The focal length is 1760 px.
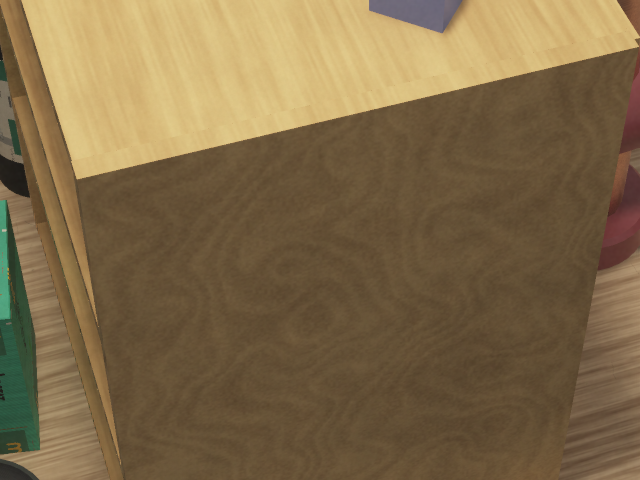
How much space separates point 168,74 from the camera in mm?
875

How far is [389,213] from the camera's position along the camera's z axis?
3.029 ft

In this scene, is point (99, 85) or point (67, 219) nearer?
point (99, 85)

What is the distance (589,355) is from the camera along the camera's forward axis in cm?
128.9

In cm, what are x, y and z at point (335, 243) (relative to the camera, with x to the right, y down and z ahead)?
(0.8, 0.2, 92.8)

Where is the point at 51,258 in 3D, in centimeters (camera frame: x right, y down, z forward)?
(-20.3, 1.4, 133.3)

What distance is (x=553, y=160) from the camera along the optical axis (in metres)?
0.934

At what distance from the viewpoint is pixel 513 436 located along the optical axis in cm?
113.5

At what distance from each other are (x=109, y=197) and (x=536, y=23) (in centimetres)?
23.5

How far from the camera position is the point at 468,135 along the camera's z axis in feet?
2.940

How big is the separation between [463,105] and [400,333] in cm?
18.0

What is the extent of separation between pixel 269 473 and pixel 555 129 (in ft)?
0.981

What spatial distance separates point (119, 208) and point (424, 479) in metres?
0.371

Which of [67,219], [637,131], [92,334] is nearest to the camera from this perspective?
[67,219]

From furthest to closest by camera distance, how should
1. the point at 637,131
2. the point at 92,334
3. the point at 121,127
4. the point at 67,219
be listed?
the point at 637,131, the point at 92,334, the point at 67,219, the point at 121,127

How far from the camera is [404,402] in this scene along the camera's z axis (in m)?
1.064

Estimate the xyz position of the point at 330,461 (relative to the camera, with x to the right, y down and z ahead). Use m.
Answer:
(0.006, 0.137, 1.088)

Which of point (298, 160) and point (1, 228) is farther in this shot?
point (1, 228)

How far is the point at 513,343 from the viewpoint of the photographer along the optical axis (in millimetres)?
1053

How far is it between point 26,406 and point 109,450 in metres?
0.068

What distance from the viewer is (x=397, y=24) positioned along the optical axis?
0.898 metres

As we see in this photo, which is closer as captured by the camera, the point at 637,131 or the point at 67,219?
the point at 67,219

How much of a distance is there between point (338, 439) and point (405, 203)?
20.9cm
